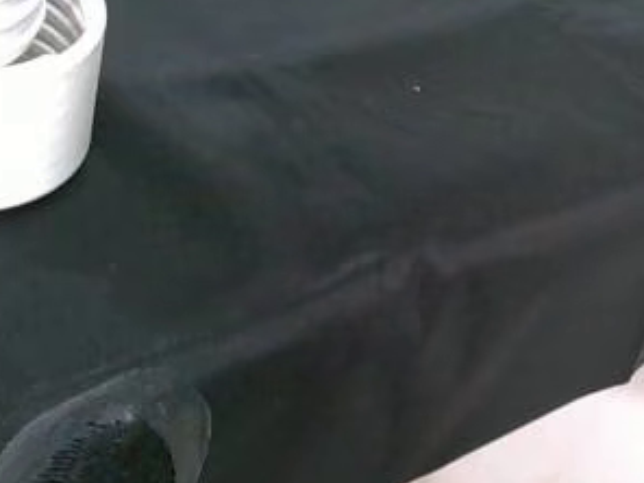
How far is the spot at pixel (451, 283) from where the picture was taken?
265 millimetres
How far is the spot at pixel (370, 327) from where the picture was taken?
248 millimetres
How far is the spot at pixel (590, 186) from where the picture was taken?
309 millimetres
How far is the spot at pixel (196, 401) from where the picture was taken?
99 millimetres
